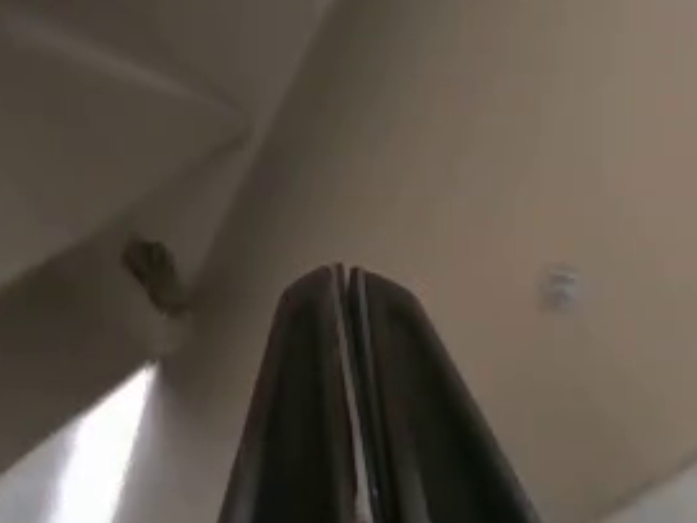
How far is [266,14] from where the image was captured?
0.514m

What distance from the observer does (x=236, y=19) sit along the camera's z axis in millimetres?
523

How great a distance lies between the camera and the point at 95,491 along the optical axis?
30.37 inches

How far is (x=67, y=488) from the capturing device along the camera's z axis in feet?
2.496
